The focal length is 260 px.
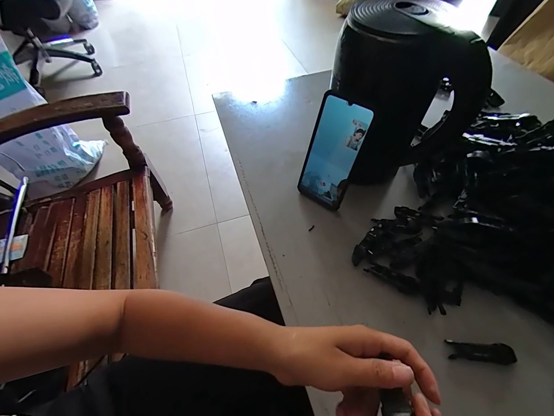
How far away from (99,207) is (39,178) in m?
0.641

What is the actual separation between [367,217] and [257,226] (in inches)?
6.95

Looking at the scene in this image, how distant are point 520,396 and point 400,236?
0.681 feet

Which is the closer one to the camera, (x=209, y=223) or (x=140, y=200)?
(x=140, y=200)

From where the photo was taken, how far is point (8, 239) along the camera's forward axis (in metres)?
0.792

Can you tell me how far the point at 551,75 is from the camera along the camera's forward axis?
3.927ft

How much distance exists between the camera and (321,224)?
1.363 ft

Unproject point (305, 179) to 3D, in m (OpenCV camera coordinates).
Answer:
(0.047, -0.048, 0.432)

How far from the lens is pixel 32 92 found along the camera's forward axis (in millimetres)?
1095

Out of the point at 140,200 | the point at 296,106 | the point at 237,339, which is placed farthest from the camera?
the point at 140,200

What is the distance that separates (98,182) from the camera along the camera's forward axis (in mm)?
870

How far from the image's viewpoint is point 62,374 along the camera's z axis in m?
0.526

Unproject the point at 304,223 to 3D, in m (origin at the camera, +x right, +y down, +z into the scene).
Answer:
(0.045, 0.026, 0.418)

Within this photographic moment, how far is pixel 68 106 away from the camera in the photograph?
27.94 inches

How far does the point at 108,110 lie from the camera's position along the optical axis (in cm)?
71.7

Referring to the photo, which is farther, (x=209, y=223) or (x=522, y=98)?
(x=209, y=223)

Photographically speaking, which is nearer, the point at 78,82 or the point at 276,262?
the point at 276,262

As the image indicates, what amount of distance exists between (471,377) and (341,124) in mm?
339

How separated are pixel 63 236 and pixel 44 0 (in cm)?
217.9

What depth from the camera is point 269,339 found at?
0.227 metres

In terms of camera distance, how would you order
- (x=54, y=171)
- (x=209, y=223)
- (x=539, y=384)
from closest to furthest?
(x=539, y=384), (x=209, y=223), (x=54, y=171)

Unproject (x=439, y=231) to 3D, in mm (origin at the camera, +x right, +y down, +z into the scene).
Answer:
(239, 35, 382)

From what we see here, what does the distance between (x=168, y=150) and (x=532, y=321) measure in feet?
5.234
